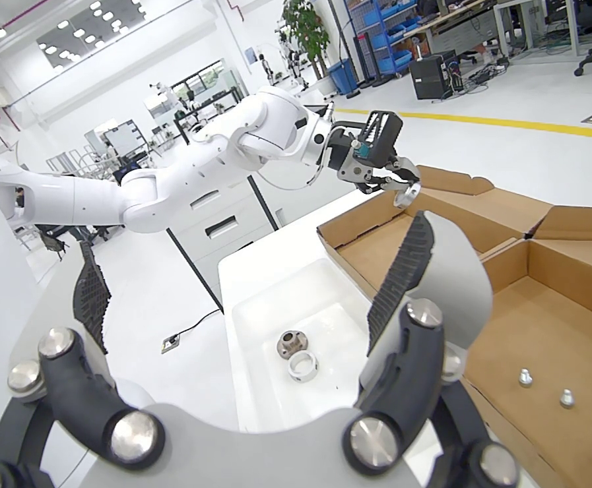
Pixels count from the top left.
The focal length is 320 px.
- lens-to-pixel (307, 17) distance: 15.1 ft
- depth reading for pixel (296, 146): 1.6 ft
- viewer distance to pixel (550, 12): 11.4 ft
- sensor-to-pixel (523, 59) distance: 11.3 ft
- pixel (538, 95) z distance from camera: 8.7 ft
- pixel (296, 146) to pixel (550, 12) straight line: 15.9 ft
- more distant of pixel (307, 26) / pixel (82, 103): Pixel (82, 103)
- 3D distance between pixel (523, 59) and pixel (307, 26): 9.6 ft
